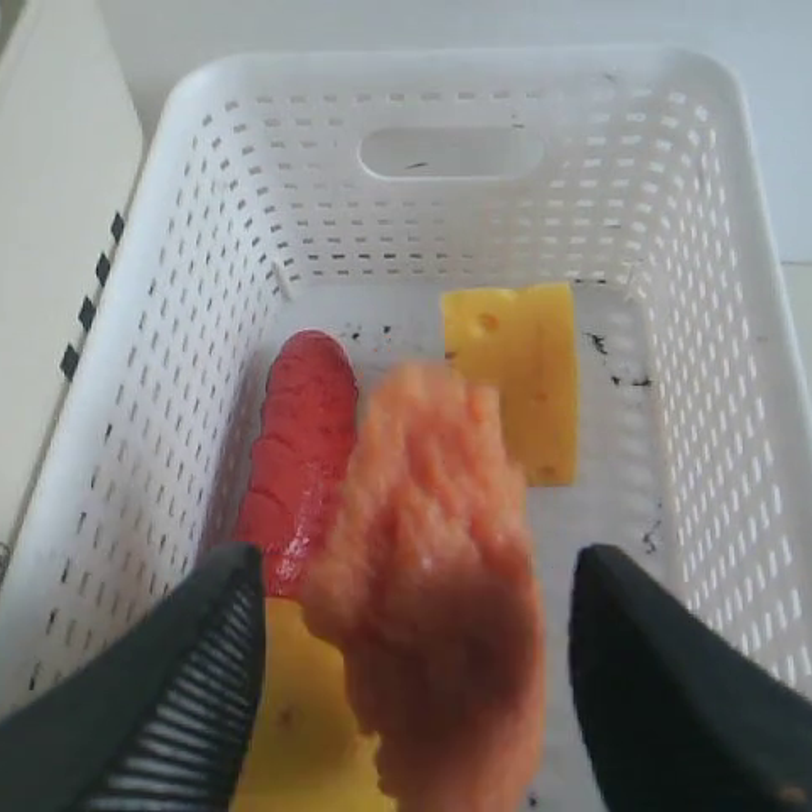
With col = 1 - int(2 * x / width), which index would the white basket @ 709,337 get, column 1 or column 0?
column 0

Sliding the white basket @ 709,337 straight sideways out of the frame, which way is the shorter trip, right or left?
right

